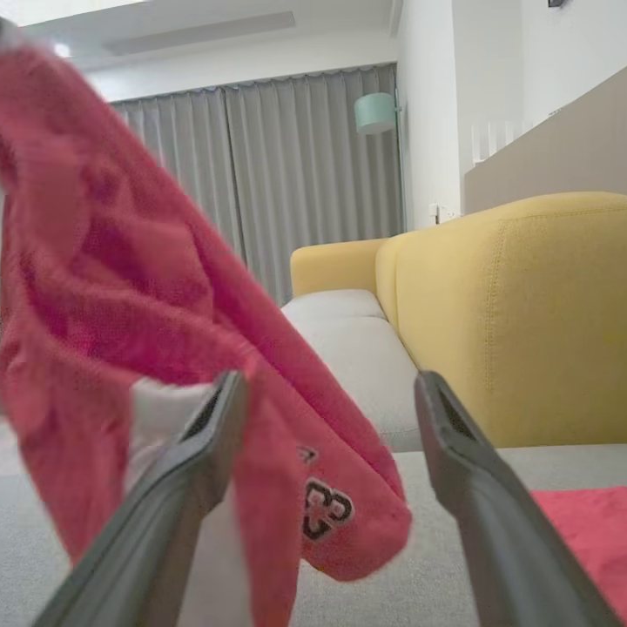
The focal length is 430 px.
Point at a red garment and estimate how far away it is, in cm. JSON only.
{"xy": [136, 303], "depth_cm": 13.7}
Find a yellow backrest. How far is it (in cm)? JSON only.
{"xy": [538, 307], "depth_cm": 58.9}
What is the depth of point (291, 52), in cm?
348.4
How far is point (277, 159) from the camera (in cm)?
366.9
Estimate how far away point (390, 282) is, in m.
1.794
